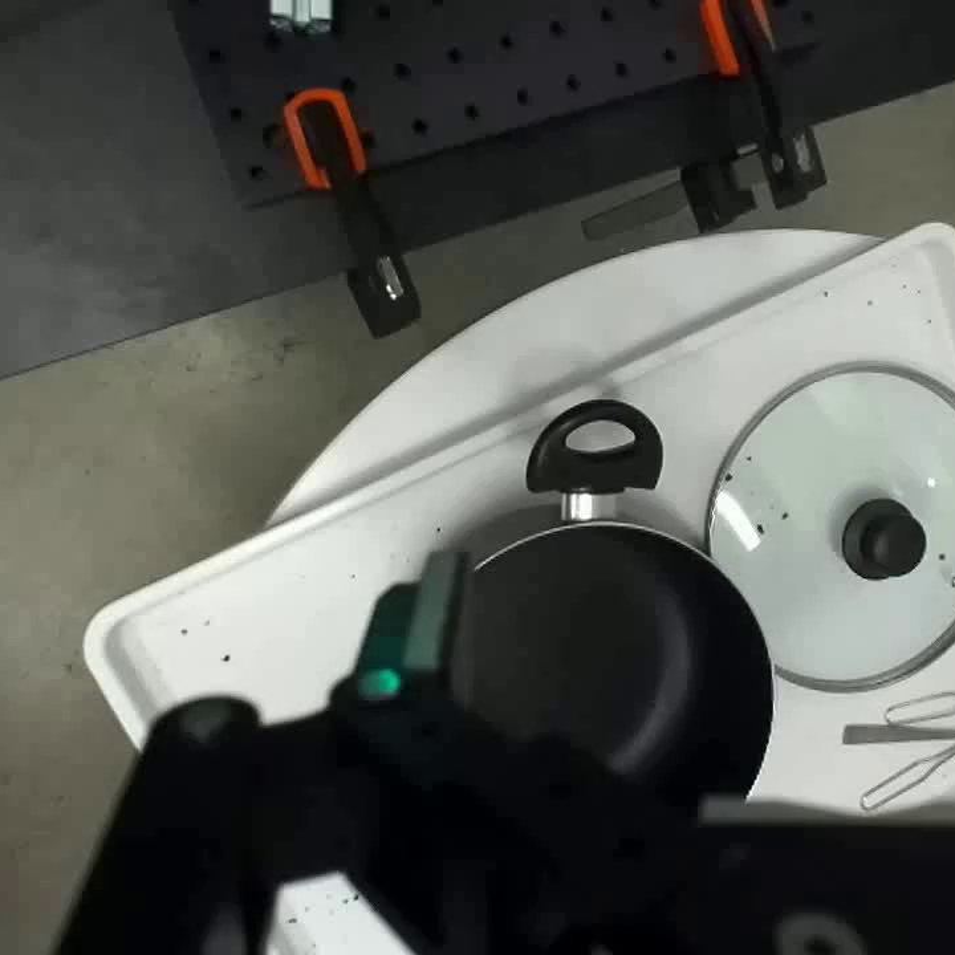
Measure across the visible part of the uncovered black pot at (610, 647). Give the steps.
True size ≈ 21.0 cm
Edges: (482, 530), (767, 656)
Size in pixels = sqrt((767 - 482)^2 + (656 - 530)^2) = 312 px
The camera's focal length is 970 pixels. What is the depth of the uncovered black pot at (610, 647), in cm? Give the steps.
Depth = focal length * true size / size in pixels = 970 * 21.0 / 312 = 65.3 cm
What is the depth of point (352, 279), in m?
0.481
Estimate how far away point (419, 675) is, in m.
0.119
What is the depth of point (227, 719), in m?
0.106
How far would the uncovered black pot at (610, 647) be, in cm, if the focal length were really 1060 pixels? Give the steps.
Depth = focal length * true size / size in pixels = 1060 * 21.0 / 312 = 71.3 cm
